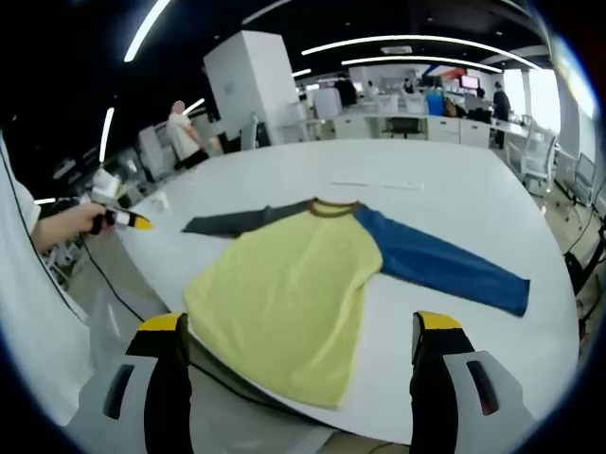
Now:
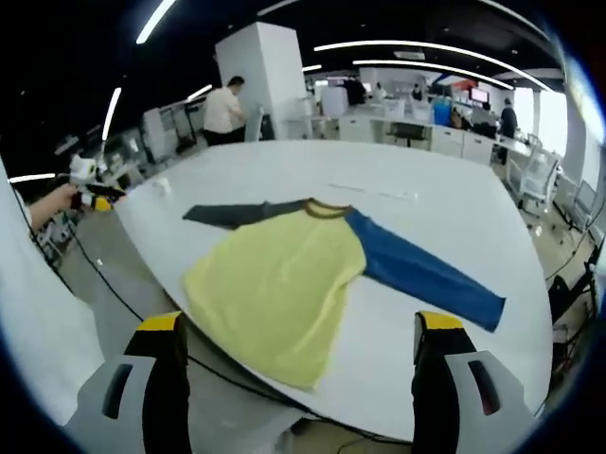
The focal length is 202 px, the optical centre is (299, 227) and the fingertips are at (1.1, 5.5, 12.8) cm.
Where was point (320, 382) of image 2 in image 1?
[344, 399]
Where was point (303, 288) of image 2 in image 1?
[315, 294]
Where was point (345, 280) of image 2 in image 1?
[361, 281]
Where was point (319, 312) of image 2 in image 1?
[336, 319]
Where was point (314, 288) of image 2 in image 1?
[328, 293]
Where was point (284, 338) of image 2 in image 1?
[299, 351]
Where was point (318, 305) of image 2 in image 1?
[334, 311]
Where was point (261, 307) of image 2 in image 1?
[271, 320]
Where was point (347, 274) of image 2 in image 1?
[363, 274]
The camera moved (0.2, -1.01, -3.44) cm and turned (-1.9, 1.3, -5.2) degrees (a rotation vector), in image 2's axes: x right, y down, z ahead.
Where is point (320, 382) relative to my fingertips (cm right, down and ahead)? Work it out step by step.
Match in image 1: (344, 399)
Lens distortion: too large to triangulate
Depth: about 21.4 cm
Right of the camera: about 2.9 cm
Down from the camera: about 21.4 cm
From the fingertips = (right, down, depth) - fingertips = (2.9, 21.4, 21.4) - (1.1, 5.5, 12.8) = (1.8, 15.9, 8.6) cm
Between the fingers? no
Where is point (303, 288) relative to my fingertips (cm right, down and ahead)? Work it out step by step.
Match in image 1: (315, 294)
Lens distortion: small
Corrected for the turn = (315, 294) rotated by (1.9, -1.3, 5.2) degrees = (304, 288)
Parallax in x = 304 - 303 = 1 px, too small to triangulate
Depth: about 35.0 cm
Right of the camera: about 0.8 cm
Down from the camera: about 11.1 cm
From the fingertips = (right, down, depth) - fingertips = (0.8, 11.1, 35.0) - (1.1, 5.5, 12.8) = (-0.3, 5.6, 22.2) cm
Between the fingers? no
